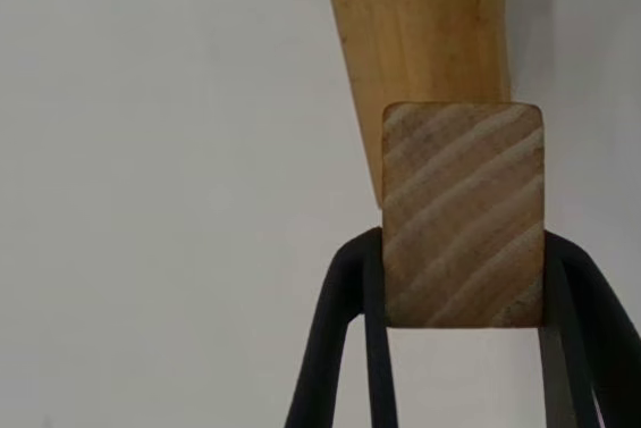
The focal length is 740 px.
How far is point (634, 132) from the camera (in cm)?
18.1
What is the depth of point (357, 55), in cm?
13.3
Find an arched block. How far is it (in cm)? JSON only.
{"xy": [418, 5], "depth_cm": 12.5}
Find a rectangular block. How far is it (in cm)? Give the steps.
Position in the image: (462, 209)
Edges: (462, 103), (462, 327)
Size in the image = 327 − 103 = 224 px
True size ≈ 3.3 cm
Distance from the camera = focal length × true size ÷ size in the image = 740 × 3.3 ÷ 224 = 10.9 cm
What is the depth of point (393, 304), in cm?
11.3
